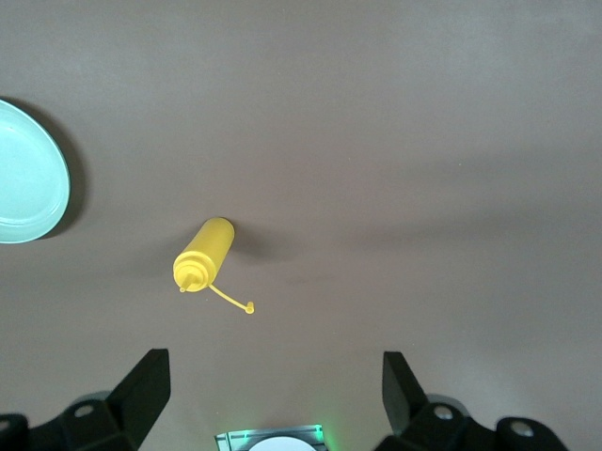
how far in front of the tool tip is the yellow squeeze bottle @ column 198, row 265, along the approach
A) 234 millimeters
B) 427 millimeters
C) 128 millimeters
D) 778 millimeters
A
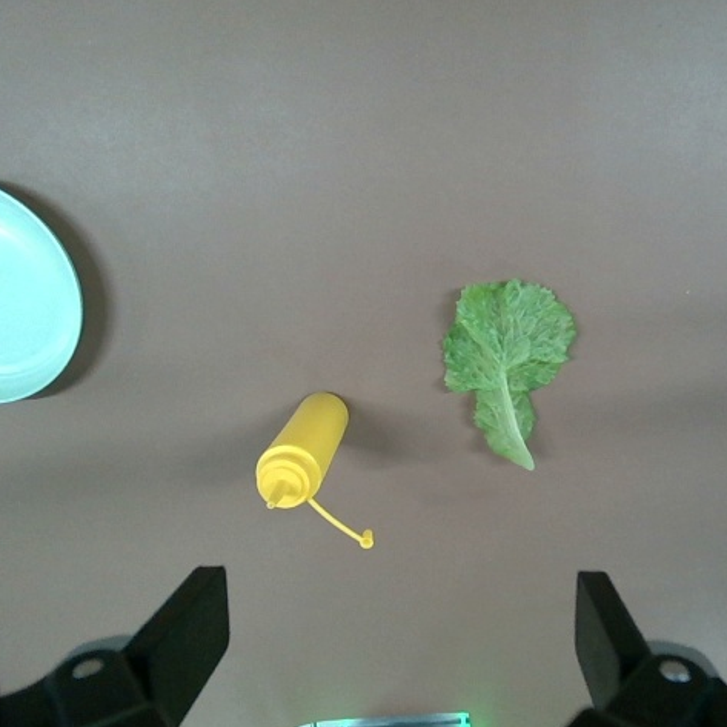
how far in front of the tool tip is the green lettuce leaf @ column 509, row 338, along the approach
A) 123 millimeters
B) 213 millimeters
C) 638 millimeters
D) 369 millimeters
D
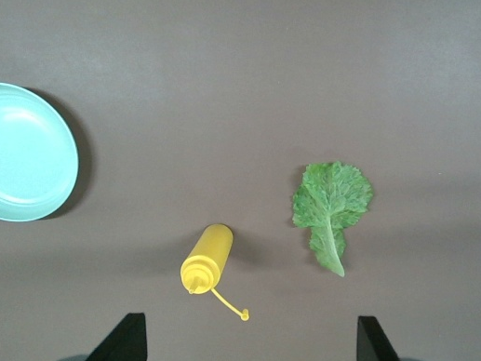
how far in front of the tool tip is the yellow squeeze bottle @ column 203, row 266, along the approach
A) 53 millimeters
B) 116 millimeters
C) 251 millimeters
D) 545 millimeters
C
